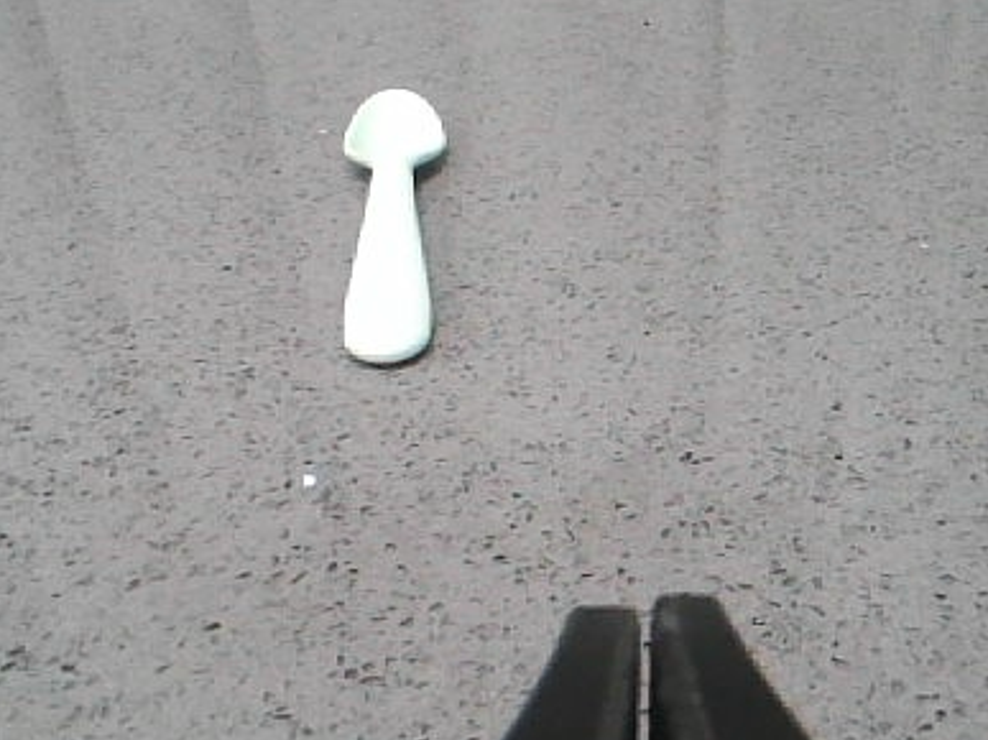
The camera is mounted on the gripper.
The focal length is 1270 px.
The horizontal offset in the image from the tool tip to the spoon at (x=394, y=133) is 7.1 centimeters to the left.
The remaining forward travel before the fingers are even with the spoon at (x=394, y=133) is 30.5 centimeters.
